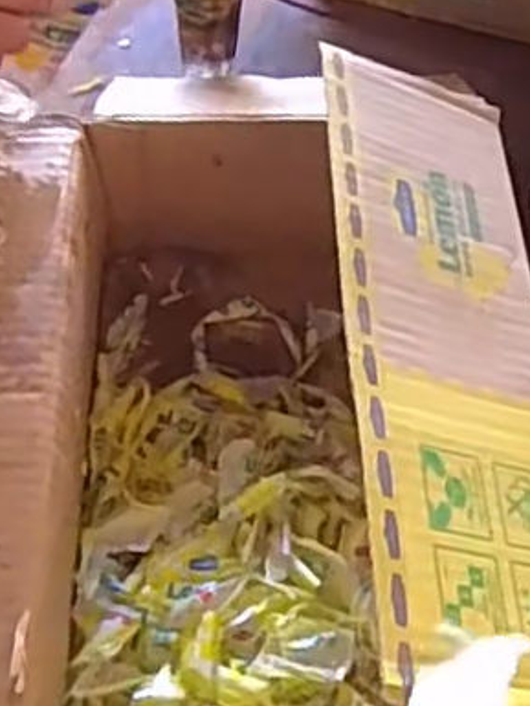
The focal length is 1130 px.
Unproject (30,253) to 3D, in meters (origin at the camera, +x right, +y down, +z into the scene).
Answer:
(-0.122, -0.052, 0.580)

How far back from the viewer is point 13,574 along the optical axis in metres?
0.49

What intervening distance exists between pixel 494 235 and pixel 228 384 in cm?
18.5

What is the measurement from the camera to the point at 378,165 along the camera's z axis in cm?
56.0

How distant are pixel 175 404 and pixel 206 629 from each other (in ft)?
0.47

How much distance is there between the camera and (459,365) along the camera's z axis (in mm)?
523

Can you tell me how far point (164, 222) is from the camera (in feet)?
2.21

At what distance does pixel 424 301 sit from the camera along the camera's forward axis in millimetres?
531

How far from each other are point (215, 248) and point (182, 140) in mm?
81

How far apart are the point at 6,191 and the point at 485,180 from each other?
0.26 m

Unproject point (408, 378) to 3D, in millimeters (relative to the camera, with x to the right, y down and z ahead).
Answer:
(63, 10, 503)

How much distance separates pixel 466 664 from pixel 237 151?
43.8 cm

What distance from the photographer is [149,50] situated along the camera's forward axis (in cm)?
85.4

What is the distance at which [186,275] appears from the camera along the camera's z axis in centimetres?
72.1

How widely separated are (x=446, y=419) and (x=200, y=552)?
164 mm

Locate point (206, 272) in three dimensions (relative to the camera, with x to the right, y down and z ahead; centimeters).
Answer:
(-3.8, -5.3, 72.4)

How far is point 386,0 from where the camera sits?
860 millimetres

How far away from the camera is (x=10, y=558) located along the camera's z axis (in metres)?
0.50
